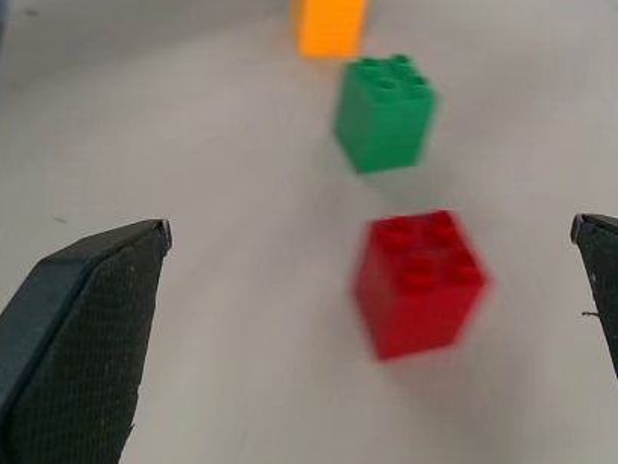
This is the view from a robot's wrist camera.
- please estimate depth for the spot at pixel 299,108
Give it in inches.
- I'd estimate 11.5 in.
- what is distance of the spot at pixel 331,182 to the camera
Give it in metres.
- 0.261 m from the camera.
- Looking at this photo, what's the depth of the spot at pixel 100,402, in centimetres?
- Around 7.6 cm.
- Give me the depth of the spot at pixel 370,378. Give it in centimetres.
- I'd say 19.9 cm.
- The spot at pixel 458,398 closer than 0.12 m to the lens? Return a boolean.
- false
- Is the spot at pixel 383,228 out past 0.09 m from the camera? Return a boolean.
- true
